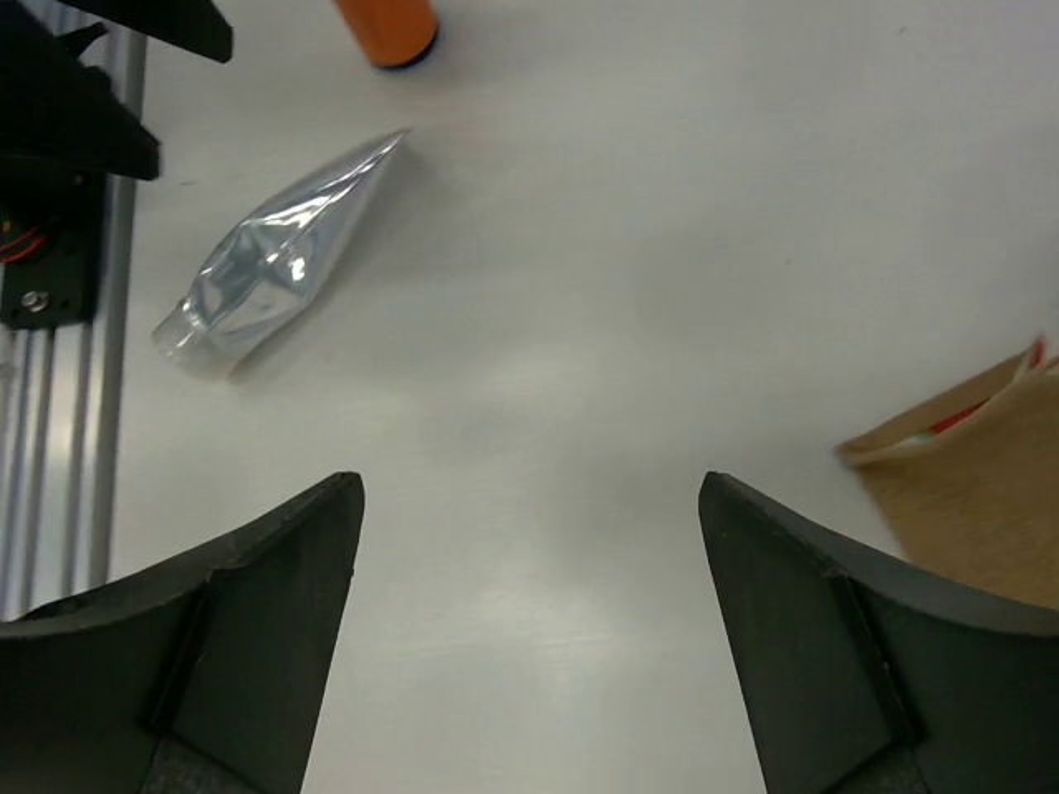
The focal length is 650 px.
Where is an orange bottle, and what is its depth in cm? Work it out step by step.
Pixel: (394, 32)
Endpoints: (354, 34), (437, 34)
Size in the image = 437 - 354 = 83 px
Physical size ≈ 5.4 cm
Distance = focal length × physical size / size in the image = 650 × 5.4 / 83 = 42.3 cm
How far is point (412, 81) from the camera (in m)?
0.433
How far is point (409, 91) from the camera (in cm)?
43.2
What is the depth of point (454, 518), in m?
0.367
